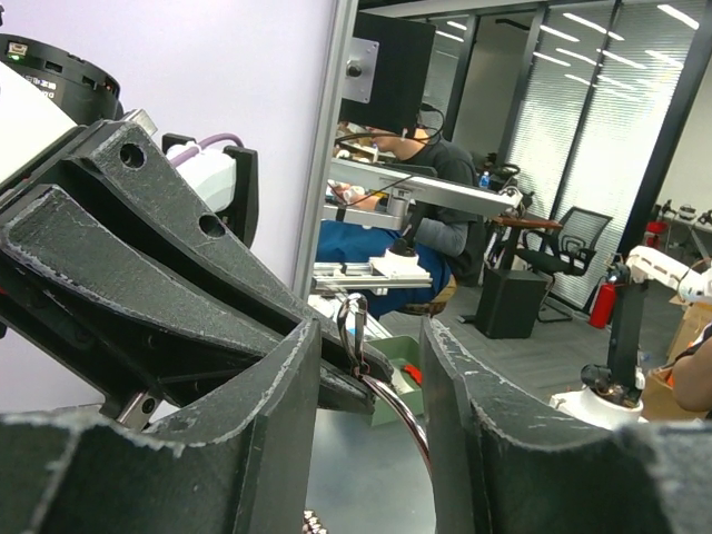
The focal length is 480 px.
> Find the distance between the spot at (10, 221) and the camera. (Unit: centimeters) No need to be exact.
13 cm
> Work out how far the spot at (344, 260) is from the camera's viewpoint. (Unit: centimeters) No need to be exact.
163 cm
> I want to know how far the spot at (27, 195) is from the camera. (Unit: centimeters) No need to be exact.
14 cm
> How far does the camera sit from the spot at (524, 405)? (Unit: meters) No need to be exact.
0.08 m
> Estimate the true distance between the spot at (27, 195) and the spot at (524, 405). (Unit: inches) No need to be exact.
5 in
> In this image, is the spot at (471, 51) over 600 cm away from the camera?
no
